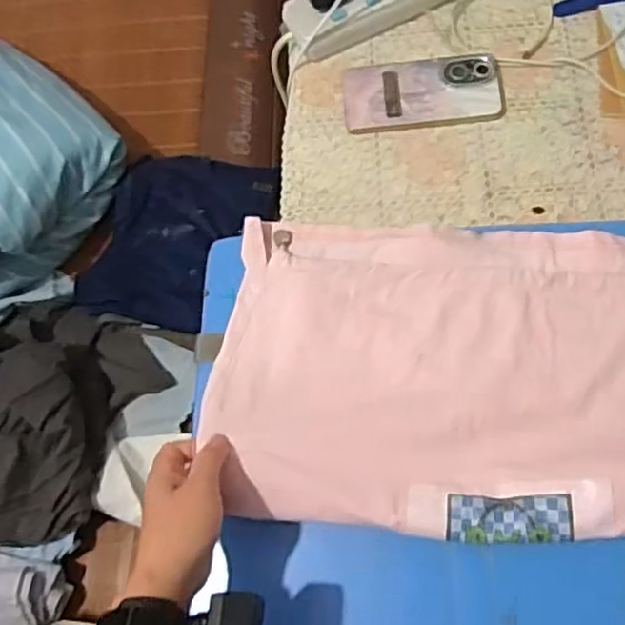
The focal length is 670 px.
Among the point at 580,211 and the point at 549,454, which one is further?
the point at 580,211

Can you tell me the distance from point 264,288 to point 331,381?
11.6 centimetres

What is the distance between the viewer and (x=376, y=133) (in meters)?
0.700

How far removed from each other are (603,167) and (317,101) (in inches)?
12.29

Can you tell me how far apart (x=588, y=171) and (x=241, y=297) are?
14.42 inches

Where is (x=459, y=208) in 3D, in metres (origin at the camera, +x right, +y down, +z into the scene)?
(0.149, -0.105, 0.655)

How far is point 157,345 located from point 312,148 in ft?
1.410

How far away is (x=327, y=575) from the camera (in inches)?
21.28

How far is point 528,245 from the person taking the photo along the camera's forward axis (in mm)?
596

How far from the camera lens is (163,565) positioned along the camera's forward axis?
453mm

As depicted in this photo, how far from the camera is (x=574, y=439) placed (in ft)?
1.658

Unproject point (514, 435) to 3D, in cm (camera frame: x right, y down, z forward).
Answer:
(16.2, 10.0, 52.0)

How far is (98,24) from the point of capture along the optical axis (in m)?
1.270

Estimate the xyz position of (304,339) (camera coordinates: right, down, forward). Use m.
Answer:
(-0.005, 0.024, 0.588)

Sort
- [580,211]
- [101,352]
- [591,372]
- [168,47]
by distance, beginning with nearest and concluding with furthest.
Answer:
[591,372]
[580,211]
[101,352]
[168,47]

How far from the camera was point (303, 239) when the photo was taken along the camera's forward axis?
63.8 cm

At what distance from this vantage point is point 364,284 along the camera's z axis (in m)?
0.606

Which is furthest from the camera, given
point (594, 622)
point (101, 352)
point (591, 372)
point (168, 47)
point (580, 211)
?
point (168, 47)

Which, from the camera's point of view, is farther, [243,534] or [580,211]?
[580,211]

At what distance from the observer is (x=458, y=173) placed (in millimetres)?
668

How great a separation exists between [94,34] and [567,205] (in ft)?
3.191

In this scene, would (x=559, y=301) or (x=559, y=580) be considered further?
(x=559, y=301)

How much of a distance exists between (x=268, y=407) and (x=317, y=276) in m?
0.131
